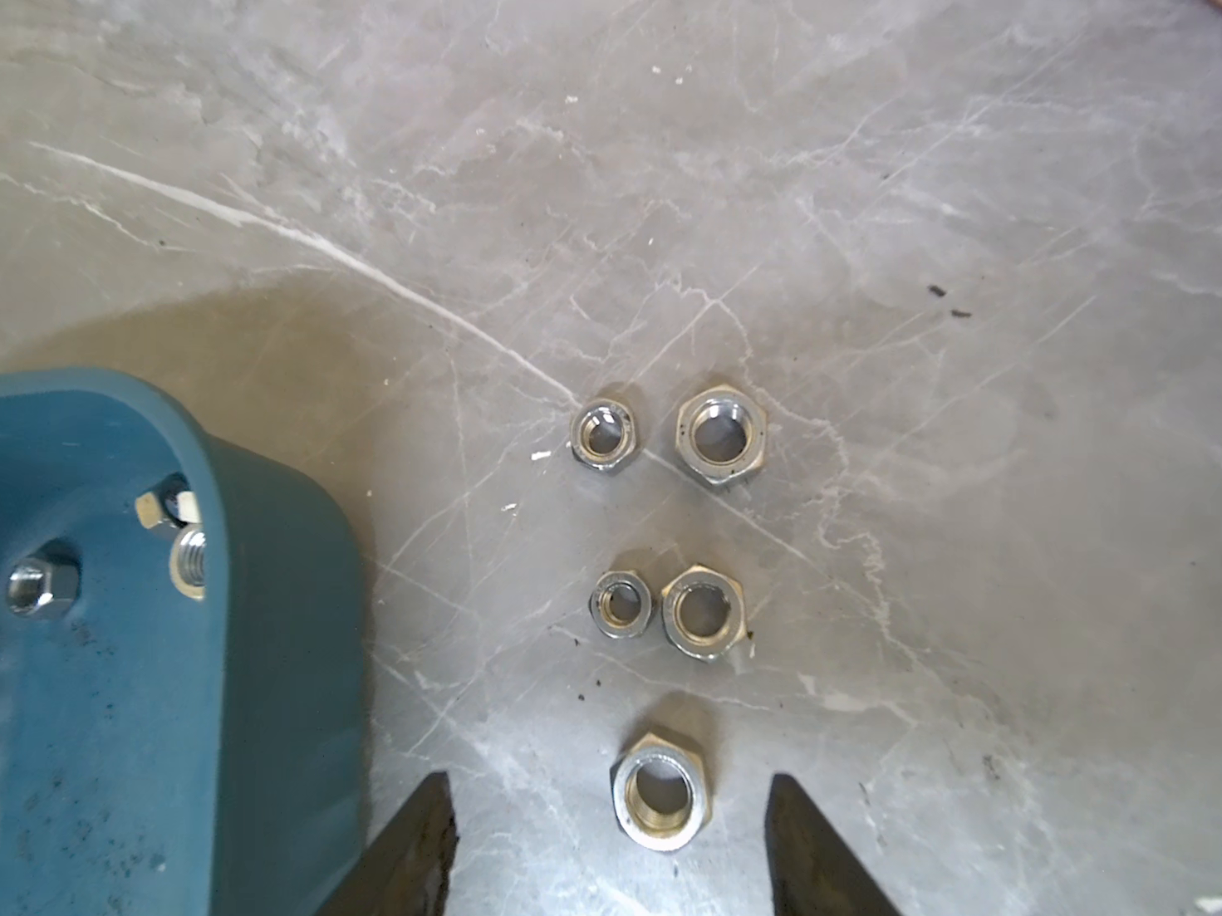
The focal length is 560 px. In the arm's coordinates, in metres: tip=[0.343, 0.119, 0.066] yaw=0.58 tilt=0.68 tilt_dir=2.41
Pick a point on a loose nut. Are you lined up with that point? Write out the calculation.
Loose nut: at (661, 790)
Going straight down, the gripper lands at: (642, 736)
Offset right in the picture: about 0.004 m
Offset up in the picture: about -0.014 m
Picture right, in the arm's axes = (cos(yaw), sin(yaw)) = (cos(0.58), sin(0.58)) = (0.836, 0.548)
Picture up, in the arm's axes = (-sin(yaw), cos(yaw)) = (-0.548, 0.836)
Move = offset right * picture right + offset up * picture up = 0.004 * (0.836, 0.548) + (-0.014) * (-0.548, 0.836) = (0.011, -0.010) m
Goal = tip + move = (0.343, 0.119) + (0.011, -0.010) = (0.354, 0.109) m
Length of the move = sqrt(0.011^2 + (-0.010)^2) = 0.015 m
Lined up (within 0.02 m)? 0.015 < 0.02, so yes
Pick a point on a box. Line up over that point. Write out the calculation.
Box: at (2, 759)
Going straight down, the gripper lands at: (642, 736)
Offset right in the picture: about -0.214 m
Offset up in the picture: about -0.018 m
Picture right, in the arm's axes = (cos(yaw), sin(yaw)) = (cos(0.58), sin(0.58)) = (0.836, 0.548)
Picture up, in the arm's axes = (-sin(yaw), cos(yaw)) = (-0.548, 0.836)
Move = offset right * picture right + offset up * picture up = -0.214 * (0.836, 0.548) + (-0.018) * (-0.548, 0.836) = (-0.169, -0.132) m
Goal = tip + move = (0.343, 0.119) + (-0.169, -0.132) = (0.174, -0.013) m
Length of the move = sqrt((-0.169)^2 + (-0.132)^2) = 0.214 m
Lined up before moving (within 0.02 m)? 0.214 >= 0.02, so no
